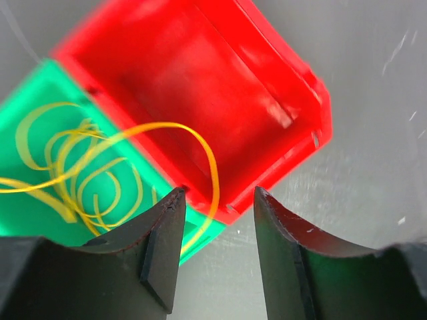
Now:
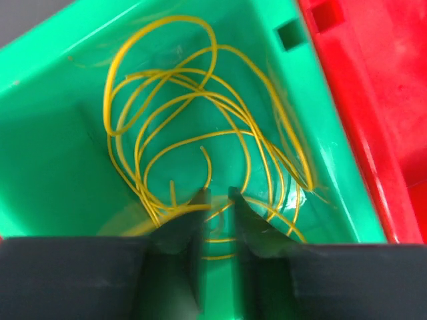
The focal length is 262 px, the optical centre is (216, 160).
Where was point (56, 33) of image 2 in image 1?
[5, 111]
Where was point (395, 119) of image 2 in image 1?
[230, 116]
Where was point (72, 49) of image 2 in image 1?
[13, 116]
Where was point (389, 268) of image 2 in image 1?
on the gripper
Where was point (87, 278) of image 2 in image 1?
on the gripper
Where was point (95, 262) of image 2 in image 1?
on the gripper
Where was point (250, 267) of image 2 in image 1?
on the gripper
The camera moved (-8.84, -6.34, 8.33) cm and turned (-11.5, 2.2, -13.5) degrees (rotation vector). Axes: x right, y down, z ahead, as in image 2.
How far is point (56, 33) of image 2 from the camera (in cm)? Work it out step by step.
In image 1: (5, 111)
Lens distortion: small
Corrected for the turn = (5, 111) rotated by (11.5, -2.2, 13.5) degrees = (-5, -5)
Disparity in x = -5 - 56 = -61 px
Pixels from centre = -5 - 216 = -221 px
Depth = (focal length * move right - pixels from centre * move ahead) / disparity = (262 * (-8.84) - (-221) * 8.33) / (-61) = (-2316.08 - (-1840.93)) / (-61) = -475.15 / (-61) = 7.8 cm
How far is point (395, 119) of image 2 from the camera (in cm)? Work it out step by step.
In image 1: (230, 116)
Lens distortion: small
Corrected for the turn = (230, 116) rotated by (11.5, -2.2, 13.5) degrees = (237, 64)
Disparity in x = 237 - 395 = -158 px
Pixels from centre = 237 - 216 = 21 px
Depth = (focal length * move right - pixels from centre * move ahead) / disparity = (262 * (-8.84) - 21 * 8.33) / (-158) = (-2316.08 - 174.93) / (-158) = -2491.01 / (-158) = 15.8 cm
